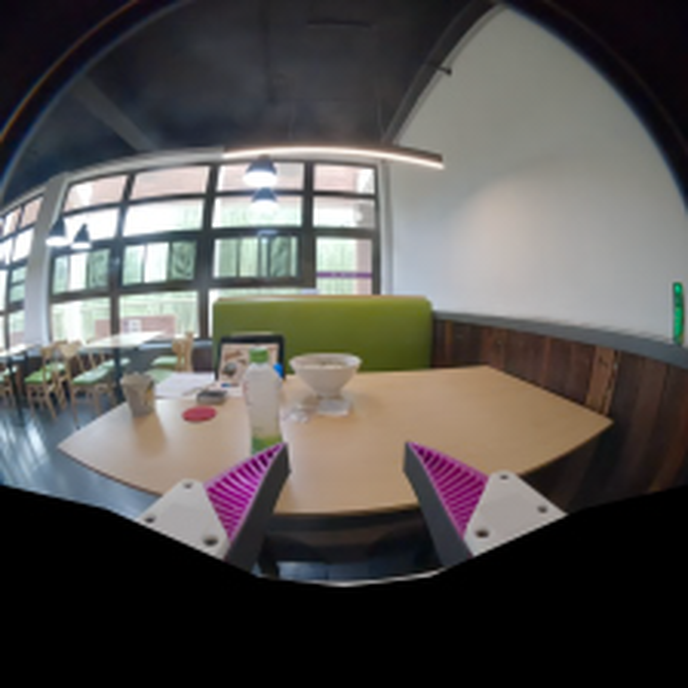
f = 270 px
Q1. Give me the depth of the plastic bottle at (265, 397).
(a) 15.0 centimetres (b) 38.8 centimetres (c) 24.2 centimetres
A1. b

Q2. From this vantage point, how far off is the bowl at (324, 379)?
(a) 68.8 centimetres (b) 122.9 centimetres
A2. a

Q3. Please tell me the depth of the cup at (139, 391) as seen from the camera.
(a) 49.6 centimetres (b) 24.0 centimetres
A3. a

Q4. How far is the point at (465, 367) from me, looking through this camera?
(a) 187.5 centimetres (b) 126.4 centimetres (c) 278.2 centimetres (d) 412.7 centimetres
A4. b

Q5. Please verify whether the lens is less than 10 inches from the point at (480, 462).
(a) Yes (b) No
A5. b

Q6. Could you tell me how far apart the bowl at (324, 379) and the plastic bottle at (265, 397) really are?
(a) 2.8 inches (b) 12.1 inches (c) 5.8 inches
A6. b

